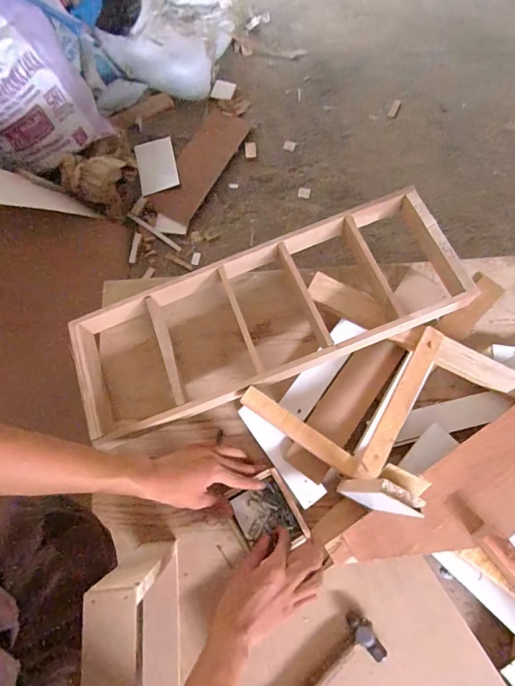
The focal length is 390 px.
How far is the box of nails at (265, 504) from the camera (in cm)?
57.0
